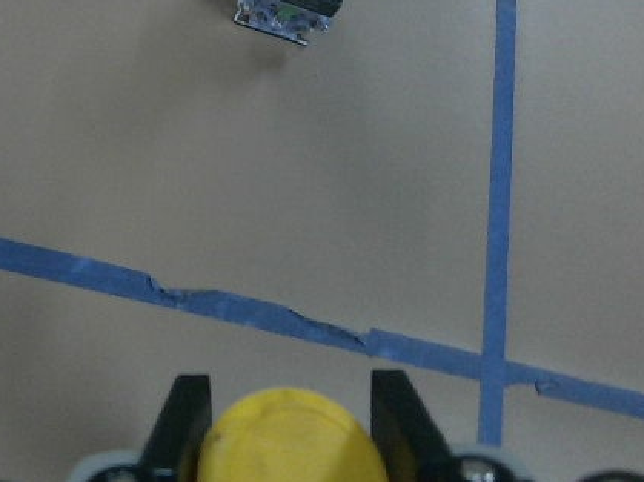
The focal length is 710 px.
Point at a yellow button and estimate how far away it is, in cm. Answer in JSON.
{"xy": [286, 461], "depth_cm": 13.3}
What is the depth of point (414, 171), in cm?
28.3
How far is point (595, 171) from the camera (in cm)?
30.9
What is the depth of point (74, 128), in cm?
25.0
